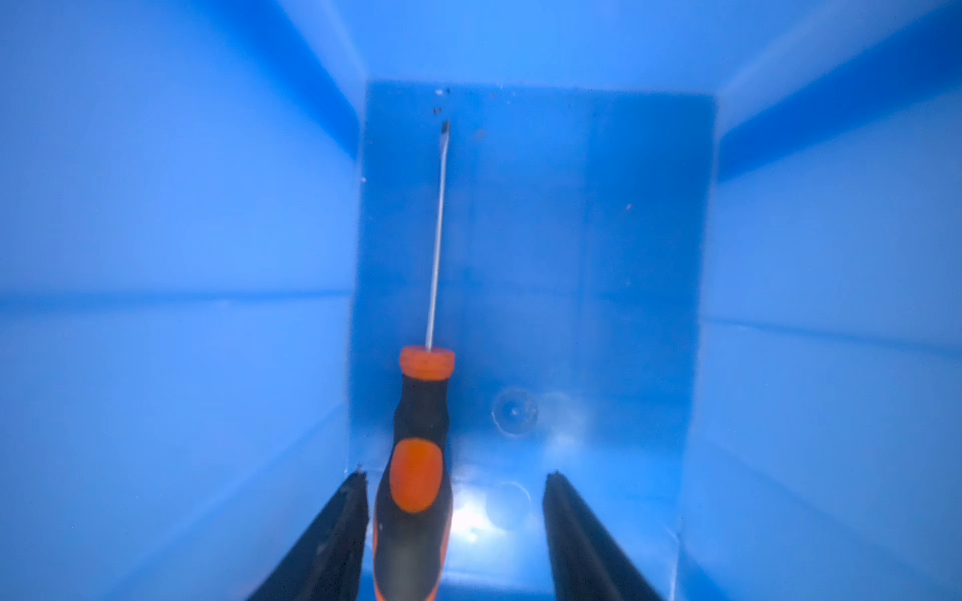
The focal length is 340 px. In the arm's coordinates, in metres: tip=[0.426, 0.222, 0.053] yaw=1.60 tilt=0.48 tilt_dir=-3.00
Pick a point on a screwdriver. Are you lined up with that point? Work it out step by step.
Screwdriver: pixel (417, 469)
Going straight down, the gripper lands at: (468, 440)
Gap right in the picture ≈ -0.015 m
Gap up in the picture ≈ -0.001 m
Picture right, in the arm's axes = (cos(yaw), sin(yaw)) = (cos(1.60), sin(1.60)) = (-0.029, 1.000)
Picture up, in the arm's axes = (-sin(yaw), cos(yaw)) = (-1.000, -0.029)
Move = gap right × picture right + gap up × picture up = -0.015 × (-0.029, 1.000) + (-0.001) × (-1.000, -0.029) = (0.001, -0.015) m
Target = tip + move = (0.426, 0.222) + (0.001, -0.015) = (0.427, 0.207) m
Length of the move = √(0.001² + (-0.015)²) = 0.015 m
Lined up (within 0.02 m)? 0.015 < 0.02, so yes
